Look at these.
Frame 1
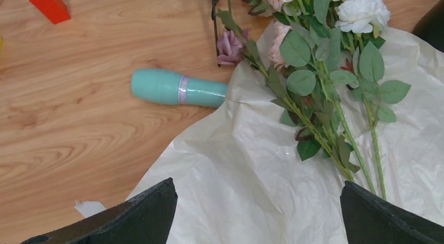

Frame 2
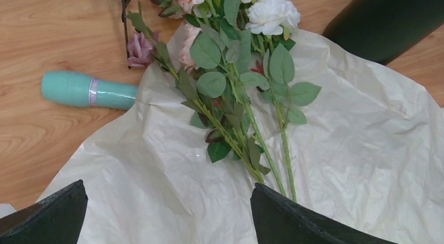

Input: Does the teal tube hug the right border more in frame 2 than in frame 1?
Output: No
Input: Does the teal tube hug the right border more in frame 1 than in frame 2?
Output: Yes
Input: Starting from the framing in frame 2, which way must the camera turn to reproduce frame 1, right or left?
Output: Left
